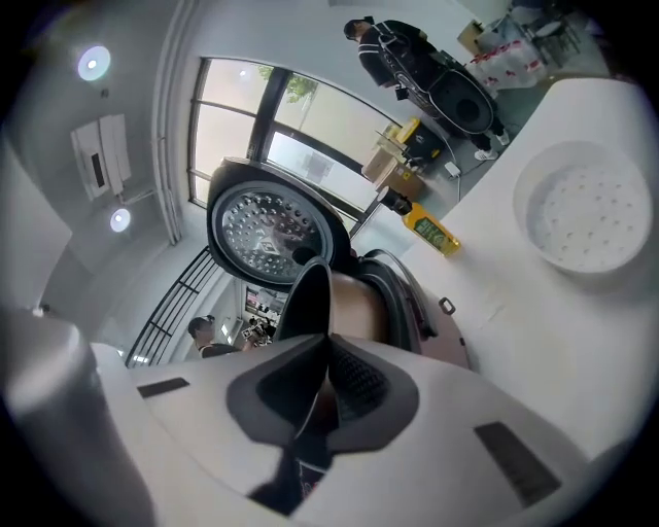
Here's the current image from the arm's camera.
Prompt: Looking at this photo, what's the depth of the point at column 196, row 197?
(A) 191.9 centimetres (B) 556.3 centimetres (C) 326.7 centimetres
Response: C

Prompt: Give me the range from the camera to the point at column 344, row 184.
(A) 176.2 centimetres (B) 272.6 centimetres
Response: B

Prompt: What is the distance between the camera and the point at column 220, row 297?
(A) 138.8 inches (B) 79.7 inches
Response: A

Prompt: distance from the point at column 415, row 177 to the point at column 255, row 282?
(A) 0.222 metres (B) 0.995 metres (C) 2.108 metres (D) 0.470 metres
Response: C

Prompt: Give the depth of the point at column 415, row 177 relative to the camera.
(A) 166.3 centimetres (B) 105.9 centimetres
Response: A

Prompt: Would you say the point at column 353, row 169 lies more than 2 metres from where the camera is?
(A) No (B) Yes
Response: B

